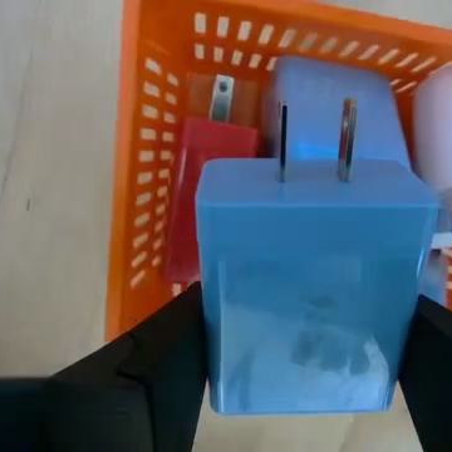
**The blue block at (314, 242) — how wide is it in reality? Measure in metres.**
0.042 m

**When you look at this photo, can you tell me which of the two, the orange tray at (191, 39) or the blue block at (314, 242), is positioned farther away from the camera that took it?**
the orange tray

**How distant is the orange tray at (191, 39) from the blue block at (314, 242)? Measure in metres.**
0.093 m

